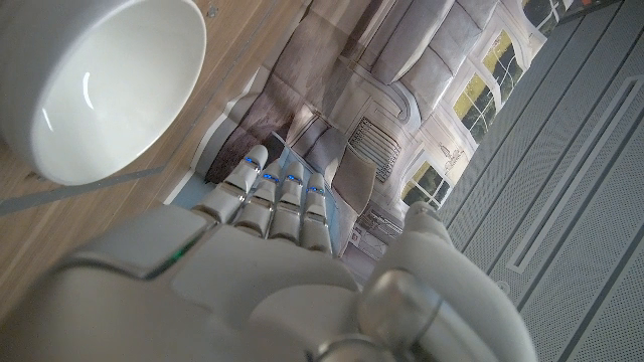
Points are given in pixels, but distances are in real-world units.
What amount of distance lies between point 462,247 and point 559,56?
1.51 m

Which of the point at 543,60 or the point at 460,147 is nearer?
the point at 460,147

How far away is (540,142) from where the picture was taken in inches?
56.66

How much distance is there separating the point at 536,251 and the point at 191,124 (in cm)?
164.0

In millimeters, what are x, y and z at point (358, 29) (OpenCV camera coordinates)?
(137, -483, 744)

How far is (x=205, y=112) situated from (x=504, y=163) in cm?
188.1

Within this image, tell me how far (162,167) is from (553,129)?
209.1 cm

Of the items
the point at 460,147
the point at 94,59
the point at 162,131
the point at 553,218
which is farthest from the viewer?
the point at 553,218

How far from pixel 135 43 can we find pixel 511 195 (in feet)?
6.08

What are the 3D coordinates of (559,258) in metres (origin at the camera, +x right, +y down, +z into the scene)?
(1.178, 0.327, 1.085)

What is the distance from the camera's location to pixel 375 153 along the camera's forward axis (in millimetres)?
793

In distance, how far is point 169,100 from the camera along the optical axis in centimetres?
21.1

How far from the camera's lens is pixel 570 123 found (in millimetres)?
1363

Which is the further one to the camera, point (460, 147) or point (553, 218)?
point (553, 218)

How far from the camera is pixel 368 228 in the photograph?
87.6cm

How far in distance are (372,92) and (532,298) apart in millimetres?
1224

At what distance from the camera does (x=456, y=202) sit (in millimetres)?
1680

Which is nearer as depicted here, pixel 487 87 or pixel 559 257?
pixel 487 87

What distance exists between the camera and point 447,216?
1.68 metres

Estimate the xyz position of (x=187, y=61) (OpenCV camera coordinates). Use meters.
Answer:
(-0.114, -0.101, 0.195)

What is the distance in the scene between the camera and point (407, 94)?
76.3 cm

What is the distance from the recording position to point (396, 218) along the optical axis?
33.25 inches

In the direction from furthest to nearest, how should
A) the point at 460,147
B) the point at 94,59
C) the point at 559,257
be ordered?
the point at 559,257, the point at 460,147, the point at 94,59
